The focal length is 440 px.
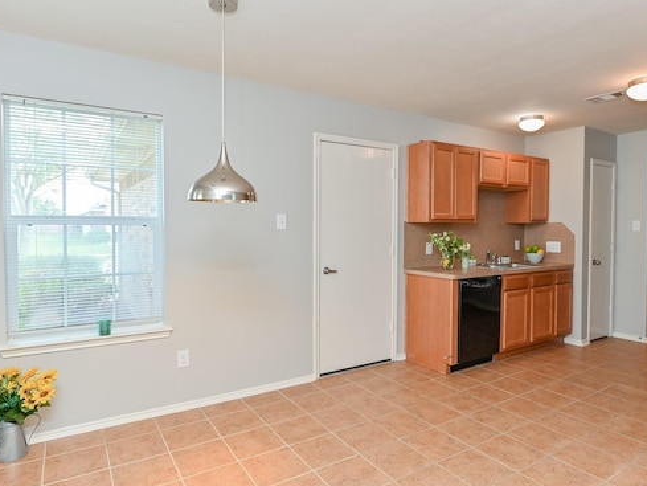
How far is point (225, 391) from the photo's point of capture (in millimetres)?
3363

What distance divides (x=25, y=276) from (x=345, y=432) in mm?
2192

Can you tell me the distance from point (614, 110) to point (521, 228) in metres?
1.74

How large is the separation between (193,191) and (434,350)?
9.14 ft

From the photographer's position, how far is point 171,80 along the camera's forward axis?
10.1 ft

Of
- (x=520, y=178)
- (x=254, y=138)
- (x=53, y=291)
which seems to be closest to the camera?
(x=53, y=291)

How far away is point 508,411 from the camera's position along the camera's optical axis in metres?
3.10

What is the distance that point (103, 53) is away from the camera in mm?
2864

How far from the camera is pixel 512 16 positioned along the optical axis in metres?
2.26

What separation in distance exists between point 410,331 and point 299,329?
1.22 m

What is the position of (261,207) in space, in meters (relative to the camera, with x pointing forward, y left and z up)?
(3.45, 0.48, 0.28)

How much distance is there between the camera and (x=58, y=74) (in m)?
2.74

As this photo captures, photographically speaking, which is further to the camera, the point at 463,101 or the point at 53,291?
the point at 463,101

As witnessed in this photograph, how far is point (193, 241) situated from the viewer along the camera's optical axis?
3.17 m

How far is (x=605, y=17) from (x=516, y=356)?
3243 millimetres

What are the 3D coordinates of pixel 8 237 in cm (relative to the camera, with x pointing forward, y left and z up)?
(267, 185, 3)

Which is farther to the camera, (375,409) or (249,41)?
(375,409)

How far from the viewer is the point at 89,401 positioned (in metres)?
2.89

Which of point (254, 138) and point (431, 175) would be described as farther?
point (431, 175)

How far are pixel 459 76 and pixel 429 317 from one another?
211 centimetres

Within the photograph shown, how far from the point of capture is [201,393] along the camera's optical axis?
327 cm

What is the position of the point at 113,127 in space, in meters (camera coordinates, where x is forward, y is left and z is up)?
(2.94, 1.38, 0.76)

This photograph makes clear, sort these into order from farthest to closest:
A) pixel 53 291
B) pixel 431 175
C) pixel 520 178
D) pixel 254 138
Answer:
pixel 520 178 → pixel 431 175 → pixel 254 138 → pixel 53 291
